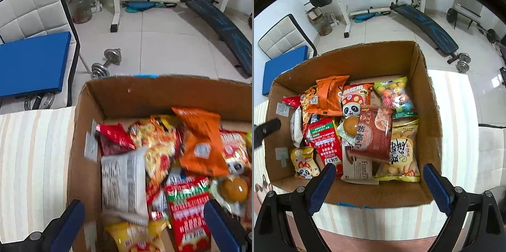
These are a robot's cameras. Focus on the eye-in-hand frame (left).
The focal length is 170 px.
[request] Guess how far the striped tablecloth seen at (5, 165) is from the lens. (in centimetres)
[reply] 29.1 centimeters
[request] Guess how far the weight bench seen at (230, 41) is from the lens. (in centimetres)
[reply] 105.7 centimeters
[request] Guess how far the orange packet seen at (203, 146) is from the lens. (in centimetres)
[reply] 17.8 centimeters
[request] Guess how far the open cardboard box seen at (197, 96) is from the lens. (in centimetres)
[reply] 20.8 centimeters
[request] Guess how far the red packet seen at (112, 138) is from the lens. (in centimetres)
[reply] 21.6 centimeters
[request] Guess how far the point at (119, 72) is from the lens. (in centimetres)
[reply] 119.8 centimeters
